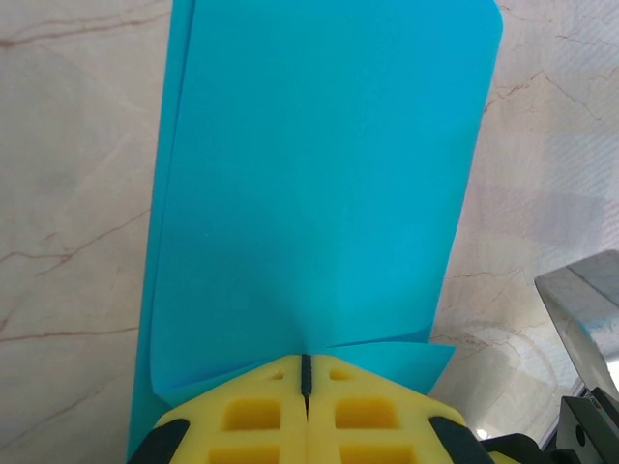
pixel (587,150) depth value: 20.3 cm
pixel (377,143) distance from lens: 9.5 cm
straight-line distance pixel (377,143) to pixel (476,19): 5.4 cm
